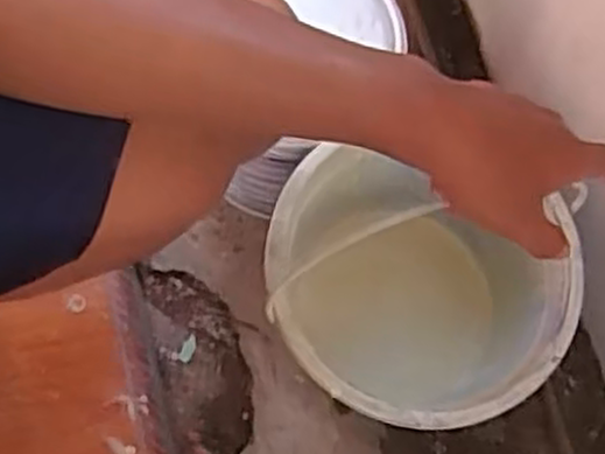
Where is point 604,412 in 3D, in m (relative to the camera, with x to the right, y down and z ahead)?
(0.262, 0.161, 0.794)

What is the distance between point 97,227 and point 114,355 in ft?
1.10

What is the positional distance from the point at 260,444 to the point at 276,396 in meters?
0.04

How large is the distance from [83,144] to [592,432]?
0.55m

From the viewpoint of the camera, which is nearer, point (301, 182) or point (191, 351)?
point (301, 182)

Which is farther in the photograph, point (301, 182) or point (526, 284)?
point (526, 284)

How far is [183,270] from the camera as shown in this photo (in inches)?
32.90

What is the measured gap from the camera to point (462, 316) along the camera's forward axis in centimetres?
82.6

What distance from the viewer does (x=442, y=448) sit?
79.0cm

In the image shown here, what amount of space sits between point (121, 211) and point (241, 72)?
9.7cm

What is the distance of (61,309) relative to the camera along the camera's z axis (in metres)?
0.78

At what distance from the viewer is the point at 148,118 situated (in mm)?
446

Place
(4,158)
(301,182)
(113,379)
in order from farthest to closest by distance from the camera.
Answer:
1. (113,379)
2. (301,182)
3. (4,158)

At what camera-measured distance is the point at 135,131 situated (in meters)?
0.45

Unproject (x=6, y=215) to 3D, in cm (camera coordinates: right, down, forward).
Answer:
(-14.6, -0.6, 44.2)

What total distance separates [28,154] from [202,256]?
411 millimetres

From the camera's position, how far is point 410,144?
45.4 centimetres

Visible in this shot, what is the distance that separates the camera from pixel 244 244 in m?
0.85

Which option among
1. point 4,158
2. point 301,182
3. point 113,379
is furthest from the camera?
point 113,379

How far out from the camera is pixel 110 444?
748 millimetres

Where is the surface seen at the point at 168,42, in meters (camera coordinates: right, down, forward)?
(-0.062, -0.085, 0.418)

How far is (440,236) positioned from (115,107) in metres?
0.45

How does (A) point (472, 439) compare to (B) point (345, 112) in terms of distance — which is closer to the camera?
(B) point (345, 112)
